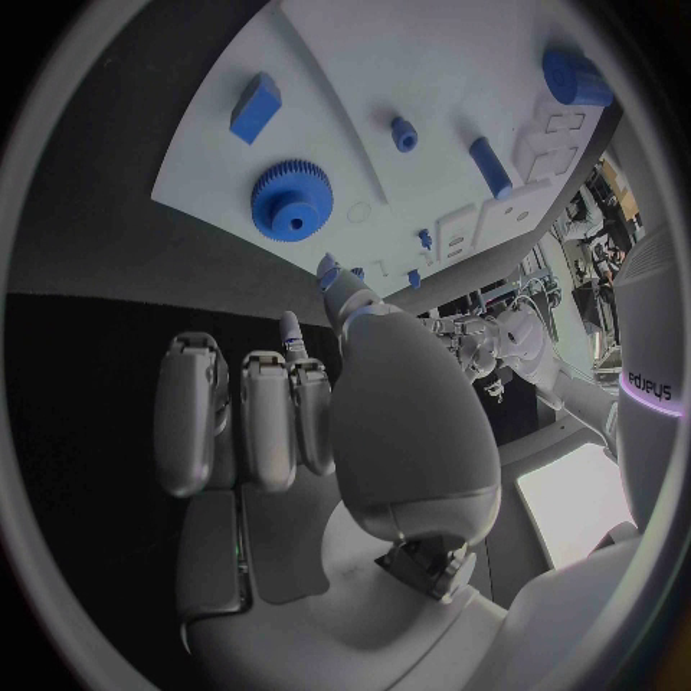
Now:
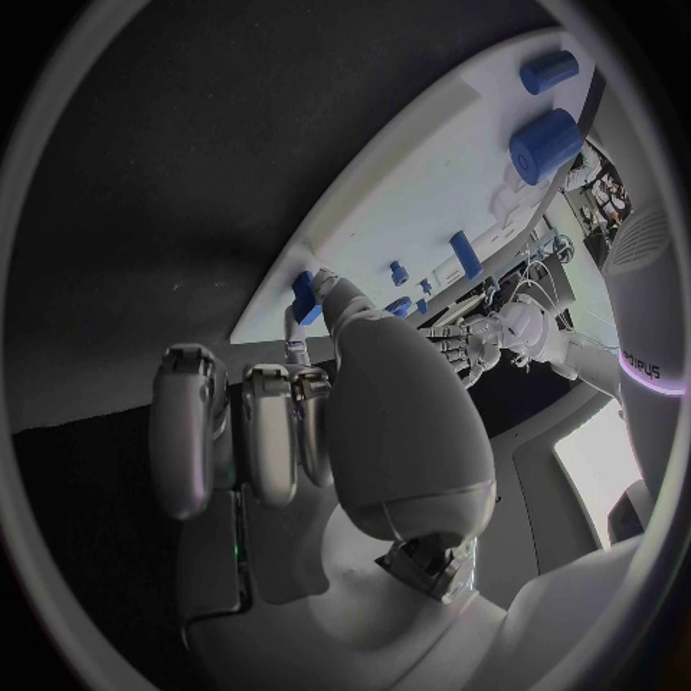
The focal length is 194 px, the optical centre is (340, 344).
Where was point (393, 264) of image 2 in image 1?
[397, 121]
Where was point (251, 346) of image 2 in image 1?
[184, 229]
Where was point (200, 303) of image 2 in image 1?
[123, 101]
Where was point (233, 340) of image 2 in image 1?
[157, 195]
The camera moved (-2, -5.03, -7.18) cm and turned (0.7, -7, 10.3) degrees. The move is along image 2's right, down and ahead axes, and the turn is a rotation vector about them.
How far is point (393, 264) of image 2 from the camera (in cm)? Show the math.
In image 1: (397, 121)
Lens distortion: too large to triangulate
Depth by eye: about 14.6 cm
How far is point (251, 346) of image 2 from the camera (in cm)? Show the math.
In image 1: (184, 229)
Lens distortion: too large to triangulate
Depth by eye: about 19.9 cm
